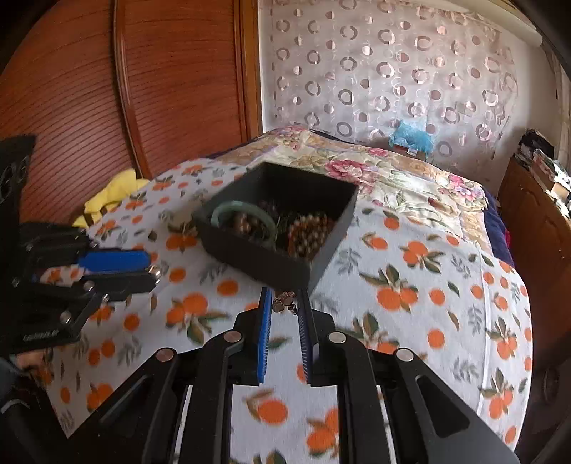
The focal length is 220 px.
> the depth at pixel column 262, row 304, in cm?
10.2
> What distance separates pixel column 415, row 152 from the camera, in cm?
141.6
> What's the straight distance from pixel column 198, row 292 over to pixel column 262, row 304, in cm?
12.5
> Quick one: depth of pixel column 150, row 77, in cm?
57.9
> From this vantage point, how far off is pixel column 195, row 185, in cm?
35.1
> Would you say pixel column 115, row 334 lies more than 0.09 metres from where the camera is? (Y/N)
Y
